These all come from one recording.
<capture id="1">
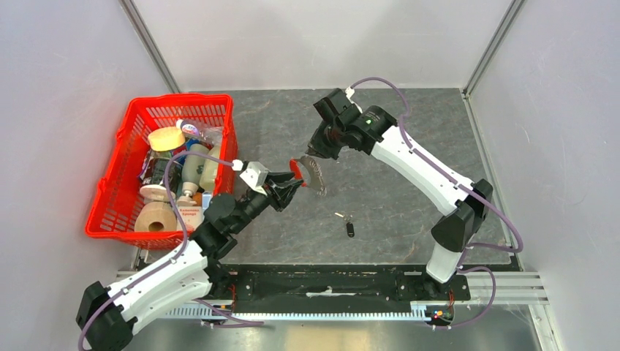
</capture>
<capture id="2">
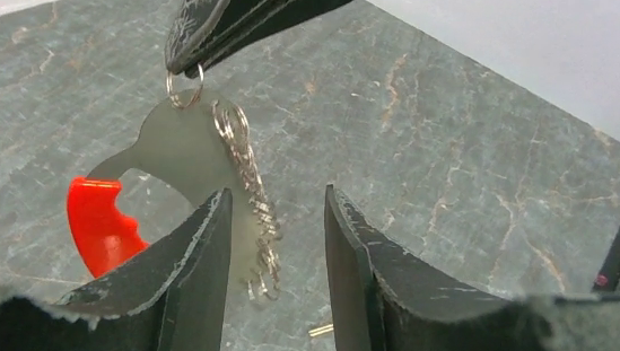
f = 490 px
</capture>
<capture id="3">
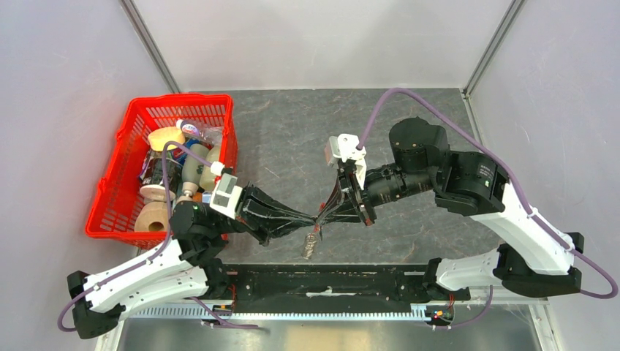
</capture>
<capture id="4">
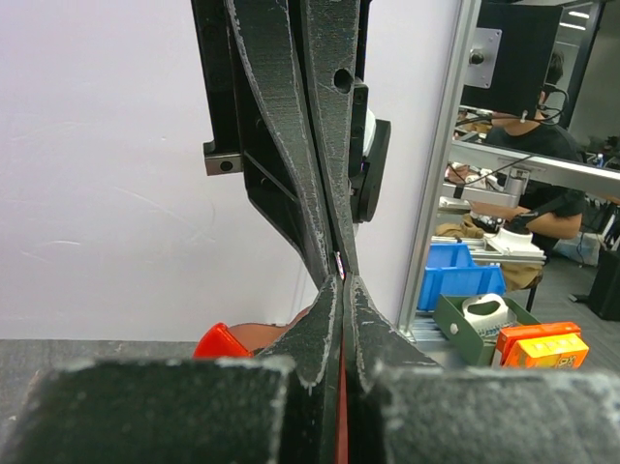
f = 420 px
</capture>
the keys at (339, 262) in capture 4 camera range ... 15.7 cm.
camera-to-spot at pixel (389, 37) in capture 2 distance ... 73.7 cm.
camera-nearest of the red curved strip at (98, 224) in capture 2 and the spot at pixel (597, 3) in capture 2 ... The red curved strip at (98, 224) in capture 2.
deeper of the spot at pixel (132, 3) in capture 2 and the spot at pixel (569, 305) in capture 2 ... The spot at pixel (132, 3) in capture 2.
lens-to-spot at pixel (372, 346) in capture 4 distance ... 8.4 cm.
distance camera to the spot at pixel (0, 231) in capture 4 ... 76.9 cm.
